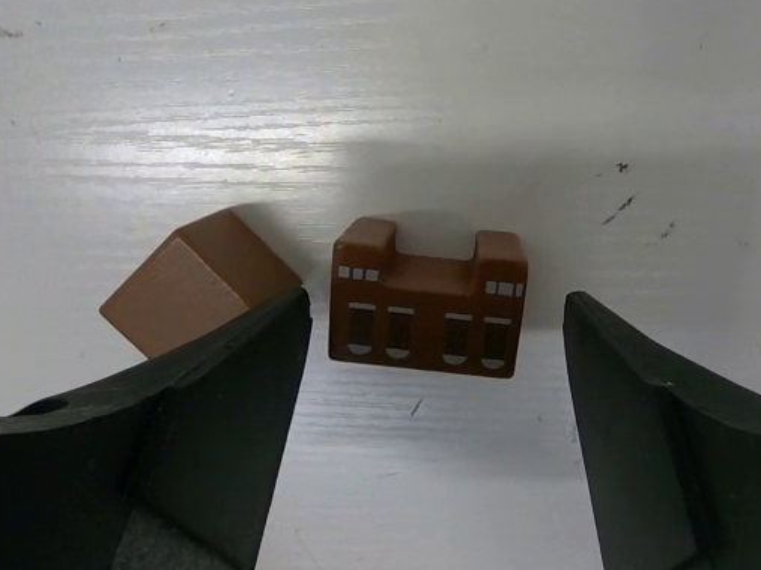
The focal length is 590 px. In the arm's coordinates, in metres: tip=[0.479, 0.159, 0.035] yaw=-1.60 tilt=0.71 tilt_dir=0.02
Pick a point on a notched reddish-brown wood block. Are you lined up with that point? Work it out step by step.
Notched reddish-brown wood block: at (429, 298)
Spot straight below the gripper: (433, 304)
Error right in the picture ≈ 0.001 m
Error up in the picture ≈ 0.005 m
Picture right, in the arm's axes = (cos(yaw), sin(yaw)) = (cos(-1.60), sin(-1.60)) = (-0.029, -1.000)
Picture up, in the arm's axes = (-sin(yaw), cos(yaw)) = (1.000, -0.029)
Move = error right · picture right + error up · picture up = 0.001 · (-0.029, -1.000) + 0.005 · (1.000, -0.029) = (0.005, -0.001) m
New position = tip + move = (0.479, 0.159) + (0.005, -0.001) = (0.484, 0.158) m
Distance to move = √(0.005² + (-0.001)²) = 0.005 m
Lined up (within 0.02 m)? 0.005 < 0.02, so yes
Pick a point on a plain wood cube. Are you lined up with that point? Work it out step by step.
Plain wood cube: at (196, 281)
Spot straight below the gripper: (433, 304)
Error right in the picture ≈ -0.052 m
Error up in the picture ≈ 0.009 m
Picture right, in the arm's axes = (cos(yaw), sin(yaw)) = (cos(-1.60), sin(-1.60)) = (-0.029, -1.000)
Picture up, in the arm's axes = (-sin(yaw), cos(yaw)) = (1.000, -0.029)
Move = error right · picture right + error up · picture up = -0.052 · (-0.029, -1.000) + 0.009 · (1.000, -0.029) = (0.011, 0.052) m
New position = tip + move = (0.479, 0.159) + (0.011, 0.052) = (0.490, 0.211) m
Distance to move = √(0.011² + 0.052²) = 0.053 m
Lined up (within 0.02 m)? 0.053 ≥ 0.02, so no
